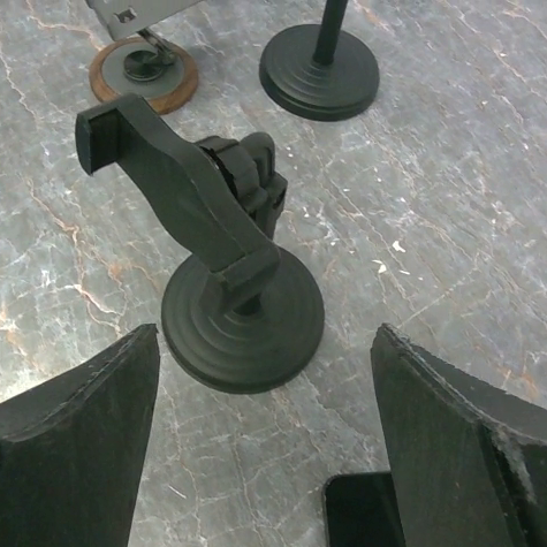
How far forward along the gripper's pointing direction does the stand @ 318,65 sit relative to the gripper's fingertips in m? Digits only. 0.351
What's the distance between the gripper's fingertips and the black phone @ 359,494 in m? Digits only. 0.201
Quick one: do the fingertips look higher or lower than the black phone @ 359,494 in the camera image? higher
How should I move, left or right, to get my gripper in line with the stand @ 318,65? right
